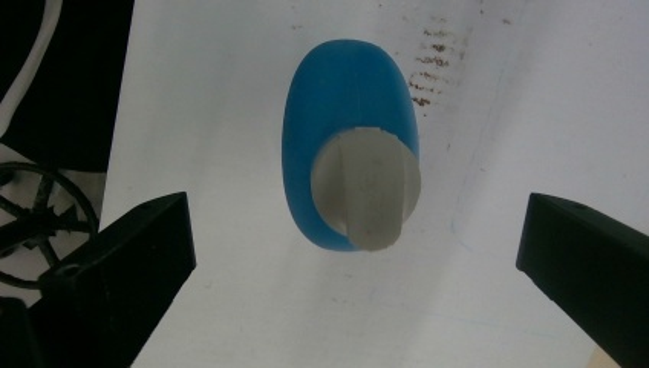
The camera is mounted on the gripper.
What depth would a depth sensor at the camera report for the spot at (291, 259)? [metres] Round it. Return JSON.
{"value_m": 0.30}

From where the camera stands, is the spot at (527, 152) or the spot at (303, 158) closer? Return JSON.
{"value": "spot at (303, 158)"}

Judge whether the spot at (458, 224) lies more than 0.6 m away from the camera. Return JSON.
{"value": false}

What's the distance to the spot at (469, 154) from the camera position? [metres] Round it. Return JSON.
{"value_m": 0.29}

